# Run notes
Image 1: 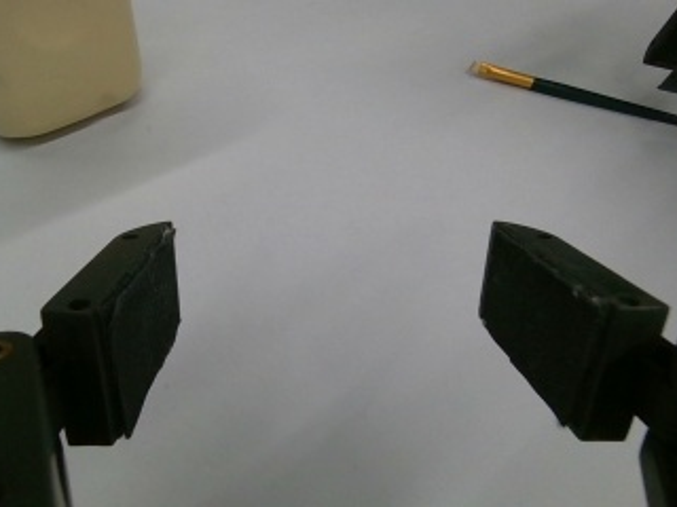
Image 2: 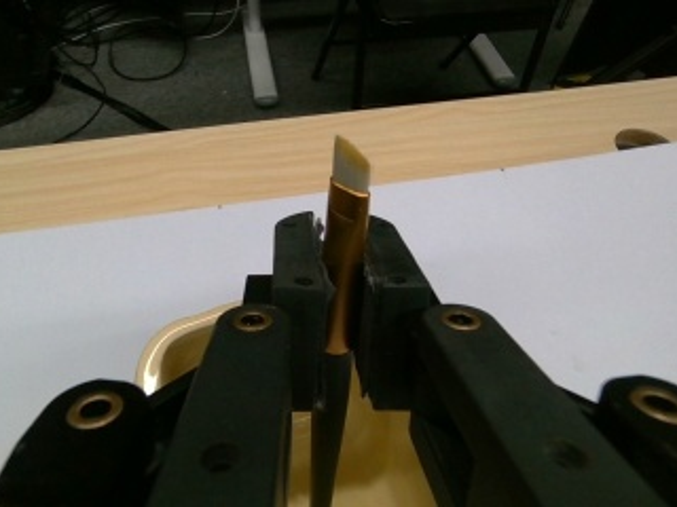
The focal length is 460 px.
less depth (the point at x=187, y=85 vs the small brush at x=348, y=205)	the small brush at x=348, y=205
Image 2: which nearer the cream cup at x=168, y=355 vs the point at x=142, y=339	the cream cup at x=168, y=355
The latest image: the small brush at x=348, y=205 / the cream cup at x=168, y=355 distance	7.0cm
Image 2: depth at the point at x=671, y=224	31.8cm
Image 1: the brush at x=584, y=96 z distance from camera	31.3cm
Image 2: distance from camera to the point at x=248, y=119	131.2cm
